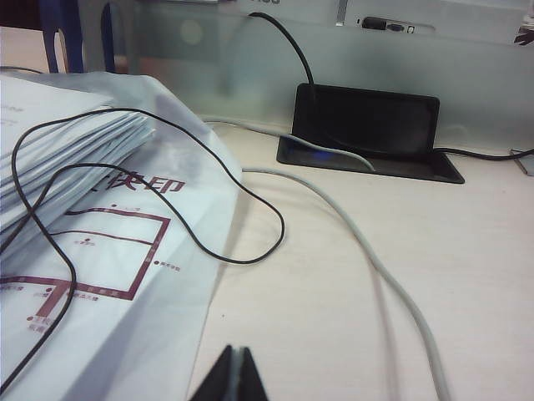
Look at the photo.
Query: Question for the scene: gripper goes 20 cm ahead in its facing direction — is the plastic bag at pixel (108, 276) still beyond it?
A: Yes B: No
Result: B
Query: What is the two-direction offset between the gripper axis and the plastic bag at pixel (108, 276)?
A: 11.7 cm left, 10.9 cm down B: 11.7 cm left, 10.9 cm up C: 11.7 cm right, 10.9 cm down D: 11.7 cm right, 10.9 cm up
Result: A
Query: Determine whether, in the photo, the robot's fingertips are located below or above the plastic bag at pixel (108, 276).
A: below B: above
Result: A
